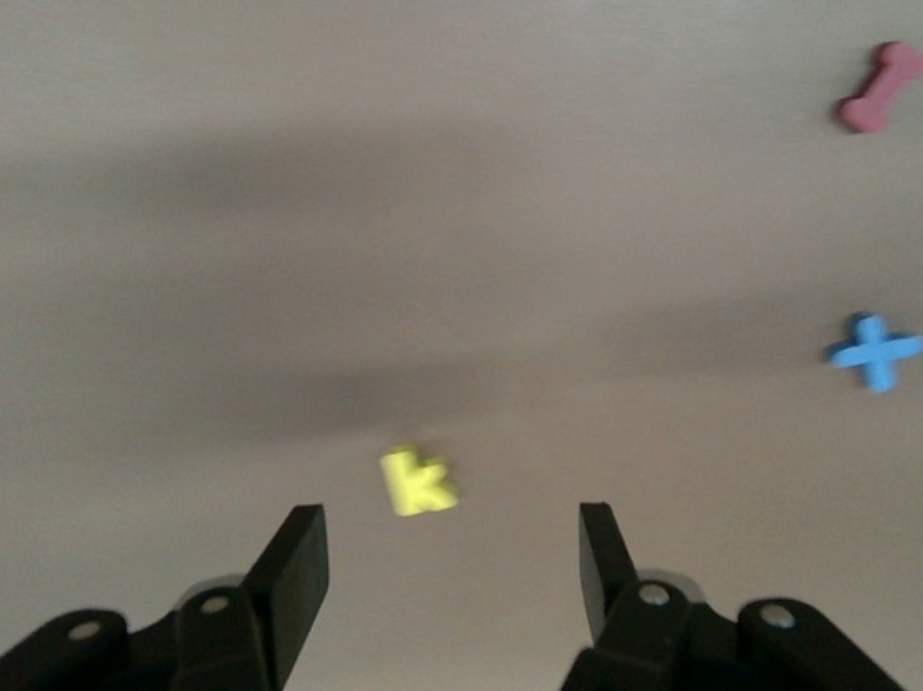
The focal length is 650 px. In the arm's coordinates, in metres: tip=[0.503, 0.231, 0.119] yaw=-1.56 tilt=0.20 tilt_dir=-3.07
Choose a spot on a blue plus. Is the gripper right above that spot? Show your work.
Blue plus: at (877, 352)
Where the gripper would land: (463, 341)
Gap right in the picture: about 0.184 m
Gap up in the picture: about -0.007 m
Picture right, in the arm's axes = (cos(yaw), sin(yaw)) = (cos(-1.56), sin(-1.56)) = (0.011, -1.000)
Picture up, in the arm's axes = (-sin(yaw), cos(yaw)) = (1.000, 0.011)
Move = gap right * picture right + gap up * picture up = 0.184 * (0.011, -1.000) + (-0.007) * (1.000, 0.011) = (-0.005, -0.184) m
New position = tip + move = (0.503, 0.231) + (-0.005, -0.184) = (0.498, 0.047) m
Length of the move = sqrt((-0.005)^2 + (-0.184)^2) = 0.184 m
Lined up (within 0.02 m)? 0.184 >= 0.02, so no
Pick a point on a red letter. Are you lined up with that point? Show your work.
Red letter: at (880, 89)
Where the gripper would land: (463, 341)
Gap right in the picture: about 0.166 m
Gap up in the picture: about 0.104 m
Picture right, in the arm's axes = (cos(yaw), sin(yaw)) = (cos(-1.56), sin(-1.56)) = (0.011, -1.000)
Picture up, in the arm's axes = (-sin(yaw), cos(yaw)) = (1.000, 0.011)
Move = gap right * picture right + gap up * picture up = 0.166 * (0.011, -1.000) + 0.104 * (1.000, 0.011) = (0.106, -0.165) m
New position = tip + move = (0.503, 0.231) + (0.106, -0.165) = (0.609, 0.066) m
Length of the move = sqrt(0.106^2 + (-0.165)^2) = 0.196 m
Lined up (within 0.02 m)? 0.196 >= 0.02, so no
